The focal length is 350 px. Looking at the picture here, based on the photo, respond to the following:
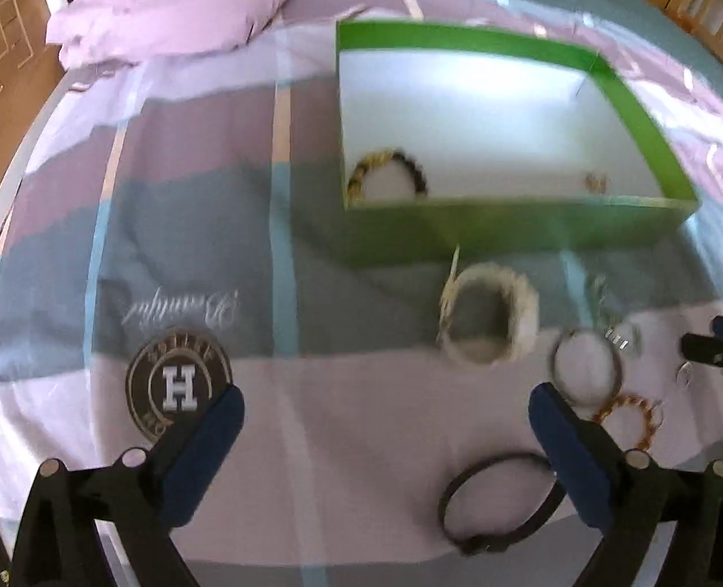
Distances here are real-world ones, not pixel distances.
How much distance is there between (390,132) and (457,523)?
291mm

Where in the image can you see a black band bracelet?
[499,502]

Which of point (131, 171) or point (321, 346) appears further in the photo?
point (131, 171)

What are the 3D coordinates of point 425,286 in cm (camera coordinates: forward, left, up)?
(22.2, -4.1, 0.4)

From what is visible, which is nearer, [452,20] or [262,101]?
[262,101]

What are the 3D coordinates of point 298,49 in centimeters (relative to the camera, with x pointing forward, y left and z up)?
(32.9, 7.8, 28.2)

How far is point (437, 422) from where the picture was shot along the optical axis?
19.1 centimetres

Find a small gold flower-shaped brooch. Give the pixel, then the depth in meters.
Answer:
[596,184], 0.254 meters

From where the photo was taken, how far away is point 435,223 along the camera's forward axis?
0.183 meters

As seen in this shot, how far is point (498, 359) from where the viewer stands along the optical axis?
0.629 feet

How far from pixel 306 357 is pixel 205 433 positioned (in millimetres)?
122

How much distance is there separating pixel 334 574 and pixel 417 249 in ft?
0.678

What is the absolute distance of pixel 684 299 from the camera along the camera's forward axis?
0.701ft

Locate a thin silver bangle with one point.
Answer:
(587, 369)

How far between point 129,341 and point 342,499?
0.569 ft

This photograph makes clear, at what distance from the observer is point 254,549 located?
0.161m

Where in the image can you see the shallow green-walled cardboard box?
(505, 232)

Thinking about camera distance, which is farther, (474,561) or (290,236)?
(290,236)

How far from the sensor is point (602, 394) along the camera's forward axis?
7.56 inches

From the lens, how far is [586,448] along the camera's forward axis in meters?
0.067

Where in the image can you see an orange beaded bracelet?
[630,420]

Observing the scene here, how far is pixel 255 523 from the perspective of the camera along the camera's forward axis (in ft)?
0.550

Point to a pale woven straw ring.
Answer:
(491, 320)
